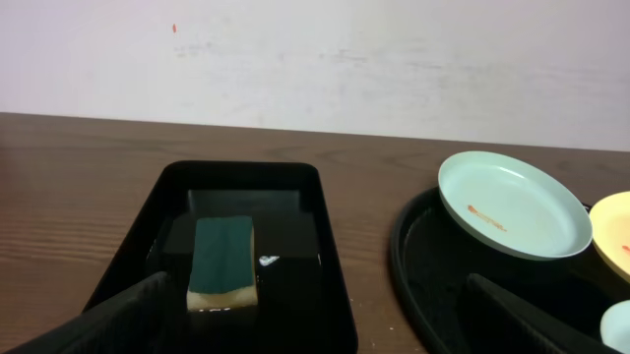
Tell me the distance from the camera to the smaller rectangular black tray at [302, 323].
I'd estimate 27 centimetres.
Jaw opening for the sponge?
It measures about 5 centimetres.
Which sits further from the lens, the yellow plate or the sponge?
The yellow plate is further.
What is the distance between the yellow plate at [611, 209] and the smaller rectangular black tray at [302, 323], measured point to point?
That's roughly 42 centimetres.
